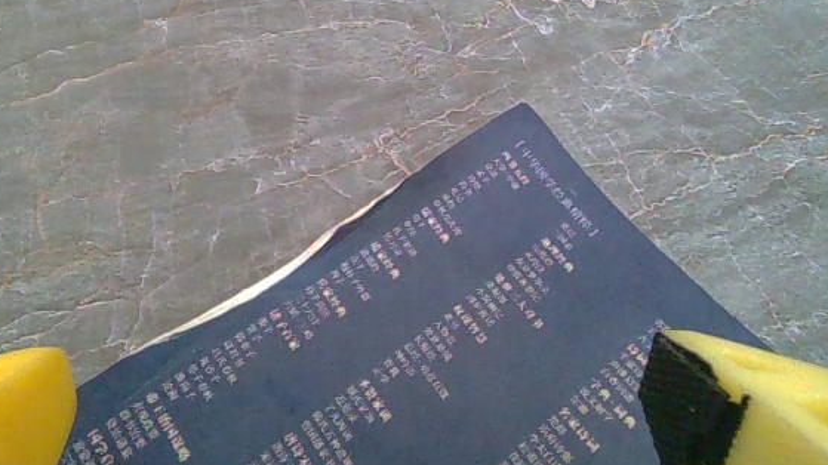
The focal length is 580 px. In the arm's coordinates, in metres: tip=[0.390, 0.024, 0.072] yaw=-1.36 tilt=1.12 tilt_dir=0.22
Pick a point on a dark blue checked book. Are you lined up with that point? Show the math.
Dark blue checked book: at (476, 353)
Where the gripper would land if lowered straight down: (365, 431)
Error right in the picture ≈ 0.026 m
Error up in the picture ≈ 0.017 m
Picture right, in the arm's axes = (cos(yaw), sin(yaw)) = (cos(-1.36), sin(-1.36)) = (0.209, -0.978)
Picture up, in the arm's axes = (-sin(yaw), cos(yaw)) = (0.978, 0.209)
Move = error right · picture right + error up · picture up = 0.026 · (0.209, -0.978) + 0.017 · (0.978, 0.209) = (0.022, -0.022) m
Goal = tip + move = (0.390, 0.024) + (0.022, -0.022) = (0.412, 0.002) m
Distance to move = √(0.022² + (-0.022)²) = 0.031 m
Lined up (within 0.02 m)? 0.031 ≥ 0.02, so no
